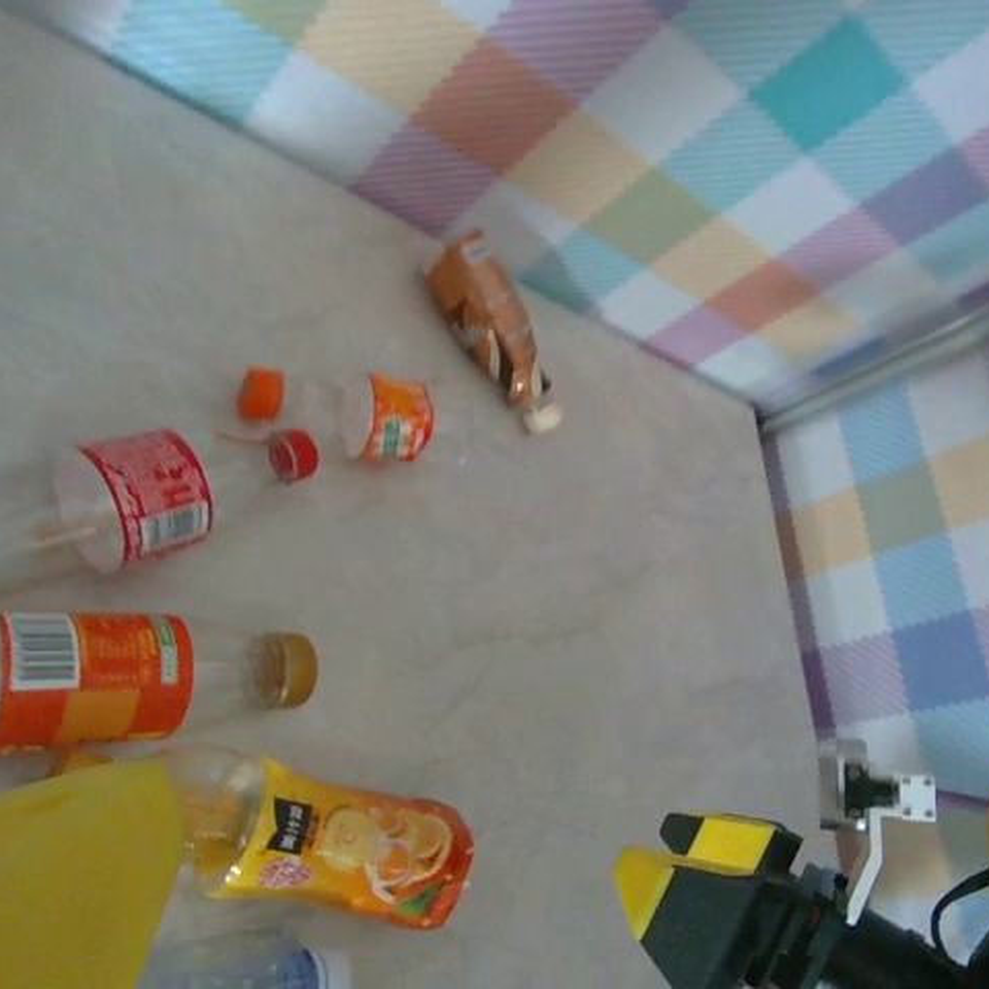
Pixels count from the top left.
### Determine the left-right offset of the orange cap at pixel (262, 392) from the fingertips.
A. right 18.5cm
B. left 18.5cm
B

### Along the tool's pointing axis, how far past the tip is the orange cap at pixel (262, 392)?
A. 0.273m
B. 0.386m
B

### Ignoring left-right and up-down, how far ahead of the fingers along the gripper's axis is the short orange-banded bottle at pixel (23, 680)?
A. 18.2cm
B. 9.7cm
A

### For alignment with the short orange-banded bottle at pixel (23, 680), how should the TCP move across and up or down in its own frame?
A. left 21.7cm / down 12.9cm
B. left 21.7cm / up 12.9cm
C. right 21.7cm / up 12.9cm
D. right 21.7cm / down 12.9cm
A

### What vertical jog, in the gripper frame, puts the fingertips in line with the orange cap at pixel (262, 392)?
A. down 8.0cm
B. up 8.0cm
A

